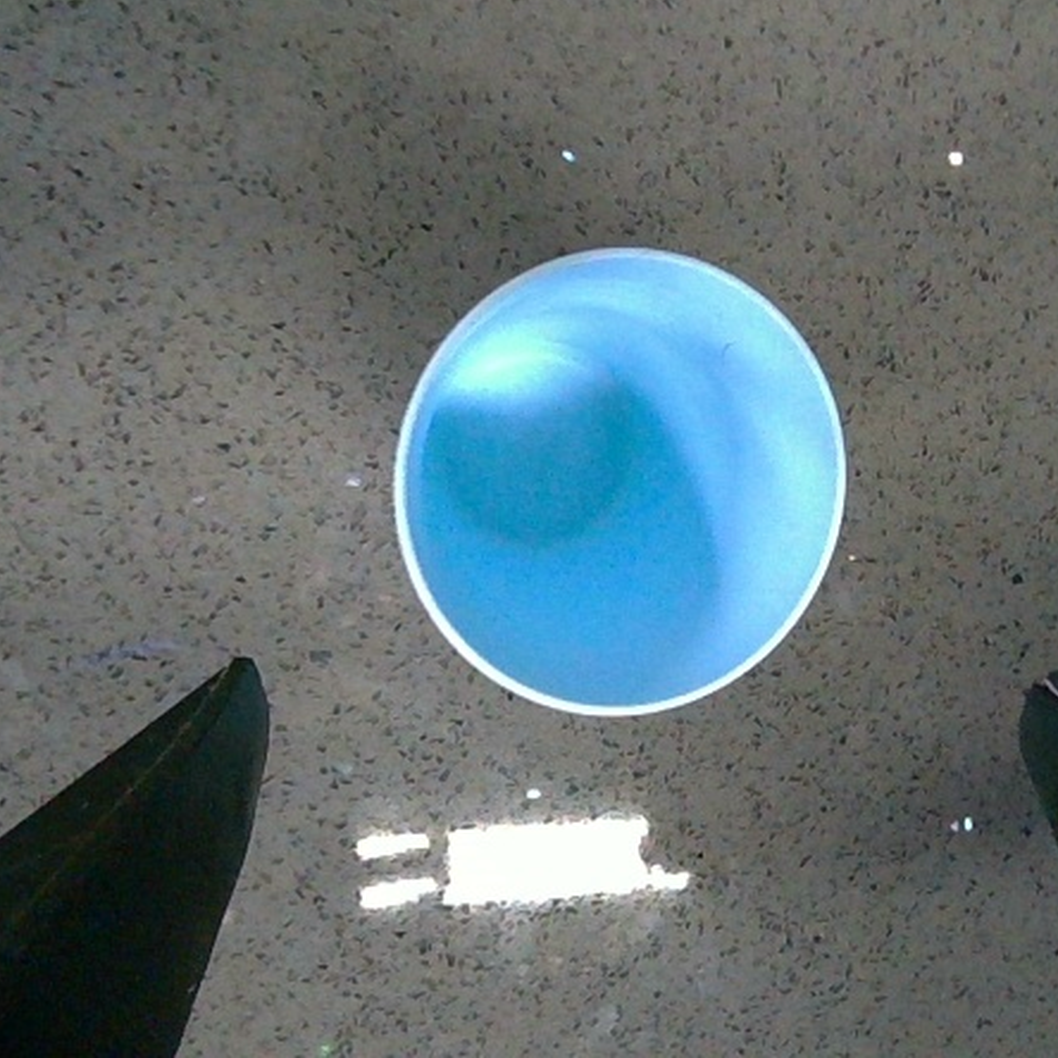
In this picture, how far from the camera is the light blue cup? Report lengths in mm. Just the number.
237
